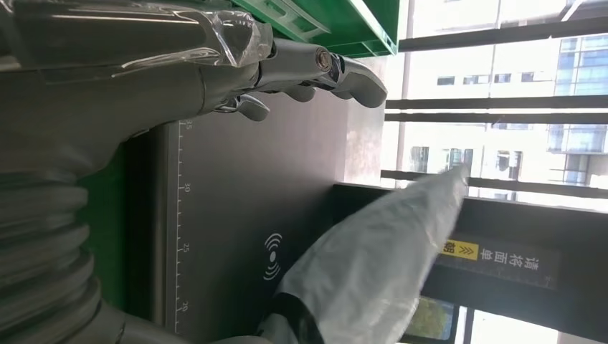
Compare the surface at 119,299 with the surface at 452,243: which one is closer to the camera? The surface at 119,299.
What distance separates the surface at 352,205 from the camera? 50.5 cm.
Work out how far the surface at 110,287 is from the camera's viewpoint. 23.1 cm.
How far is the surface at 92,244 from where the picture was taken? 21.8 cm.
